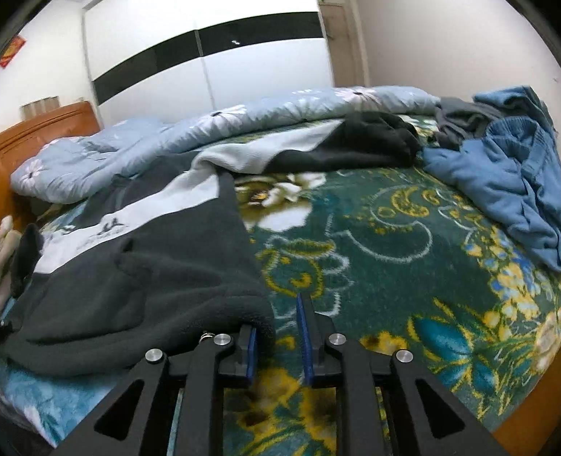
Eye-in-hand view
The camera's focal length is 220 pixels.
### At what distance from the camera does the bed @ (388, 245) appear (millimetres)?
about 156 mm

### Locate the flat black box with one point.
This image doesn't seem to have a flat black box in it.

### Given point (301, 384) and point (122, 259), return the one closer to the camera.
point (301, 384)

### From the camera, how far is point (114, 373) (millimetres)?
about 88 mm

